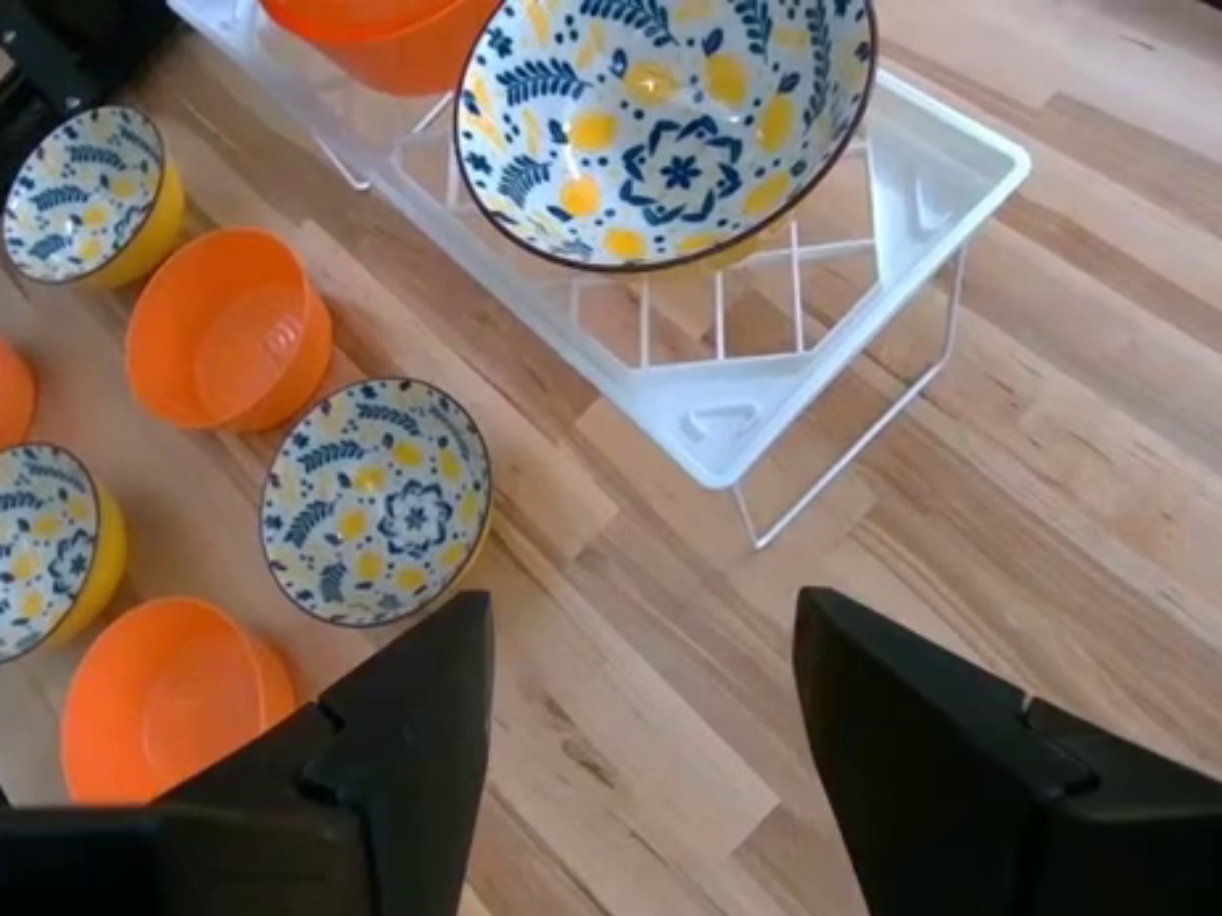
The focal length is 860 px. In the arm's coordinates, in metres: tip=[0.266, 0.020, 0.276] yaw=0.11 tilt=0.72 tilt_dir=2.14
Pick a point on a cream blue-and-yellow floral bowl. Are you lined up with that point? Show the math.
Cream blue-and-yellow floral bowl: pixel (378, 487)
Going straight down, the gripper lands at: (841, 688)
Gap right in the picture ≈ -0.223 m
Gap up in the picture ≈ 0.104 m
Picture right, in the arm's axes = (cos(yaw), sin(yaw)) = (cos(0.11), sin(0.11)) = (0.994, 0.110)
Picture up, in the arm's axes = (-sin(yaw), cos(yaw)) = (-0.110, 0.994)
Move = gap right × picture right + gap up × picture up = -0.223 × (0.994, 0.110) + 0.104 × (-0.110, 0.994) = (-0.233, 0.079) m
Goal = tip + move = (0.266, 0.020) + (-0.233, 0.079) = (0.033, 0.099) m
Length of the move = √((-0.233)² + 0.079²) = 0.246 m
Lined up (within 0.02 m)? 0.246 ≥ 0.02, so no
